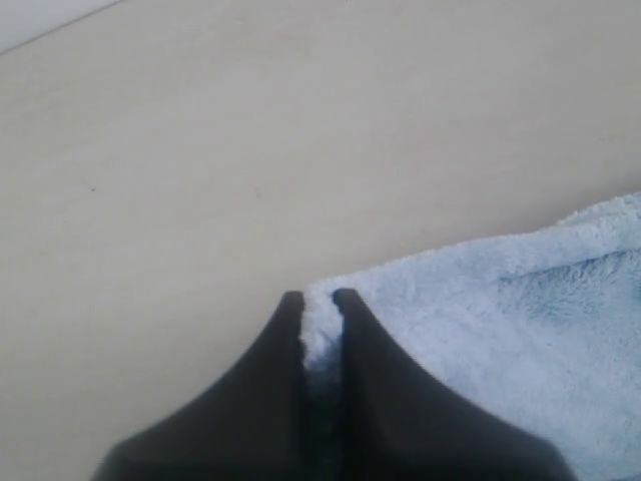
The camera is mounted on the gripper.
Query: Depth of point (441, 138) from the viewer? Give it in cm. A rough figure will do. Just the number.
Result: 29
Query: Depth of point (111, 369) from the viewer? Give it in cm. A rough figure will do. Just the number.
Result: 33
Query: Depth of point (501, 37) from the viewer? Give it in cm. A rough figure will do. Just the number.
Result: 30
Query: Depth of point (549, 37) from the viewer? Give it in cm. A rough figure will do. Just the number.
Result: 29
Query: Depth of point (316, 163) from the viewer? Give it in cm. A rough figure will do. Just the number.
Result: 32
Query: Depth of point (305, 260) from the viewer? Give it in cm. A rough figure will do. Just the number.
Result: 30
